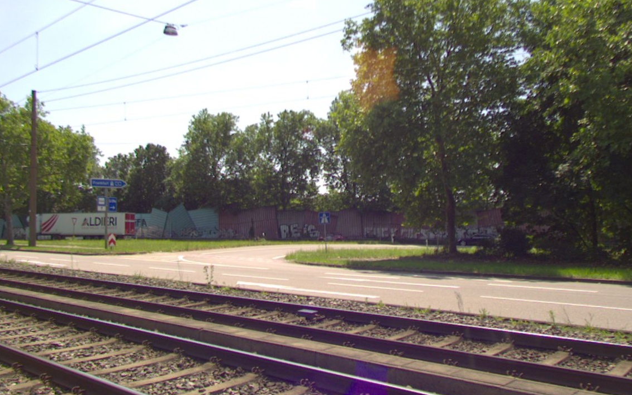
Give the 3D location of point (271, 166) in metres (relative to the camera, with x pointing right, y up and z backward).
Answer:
(-6.21, 4.12, -77.65)

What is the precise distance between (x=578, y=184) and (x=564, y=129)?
4973 mm

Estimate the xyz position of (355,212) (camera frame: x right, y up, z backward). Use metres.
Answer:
(5.13, -1.95, -72.87)

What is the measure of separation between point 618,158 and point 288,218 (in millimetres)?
54960

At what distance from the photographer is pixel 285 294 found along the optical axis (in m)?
11.0

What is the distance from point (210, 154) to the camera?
77246mm

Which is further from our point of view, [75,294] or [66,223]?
[66,223]

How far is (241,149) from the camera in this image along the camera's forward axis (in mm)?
78727

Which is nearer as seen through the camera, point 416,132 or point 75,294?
point 75,294

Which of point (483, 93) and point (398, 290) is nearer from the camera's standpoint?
point (398, 290)

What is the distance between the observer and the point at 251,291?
11562 millimetres

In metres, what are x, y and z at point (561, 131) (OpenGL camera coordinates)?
(13.54, 3.56, -31.12)

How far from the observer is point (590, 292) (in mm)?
12894

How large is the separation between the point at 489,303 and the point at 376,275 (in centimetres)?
842

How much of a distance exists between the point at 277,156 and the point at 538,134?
4752 cm

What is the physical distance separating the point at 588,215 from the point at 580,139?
4.28 metres

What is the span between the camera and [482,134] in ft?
86.3

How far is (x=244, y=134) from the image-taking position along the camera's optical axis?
79.5 m

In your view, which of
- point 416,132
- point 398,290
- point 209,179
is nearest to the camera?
point 398,290

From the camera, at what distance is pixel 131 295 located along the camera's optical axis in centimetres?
1184

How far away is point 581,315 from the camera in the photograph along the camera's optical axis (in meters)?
9.17

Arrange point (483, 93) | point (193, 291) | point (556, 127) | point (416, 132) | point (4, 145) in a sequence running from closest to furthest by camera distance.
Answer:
point (193, 291) < point (416, 132) < point (483, 93) < point (556, 127) < point (4, 145)

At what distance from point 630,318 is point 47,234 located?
81.9 metres
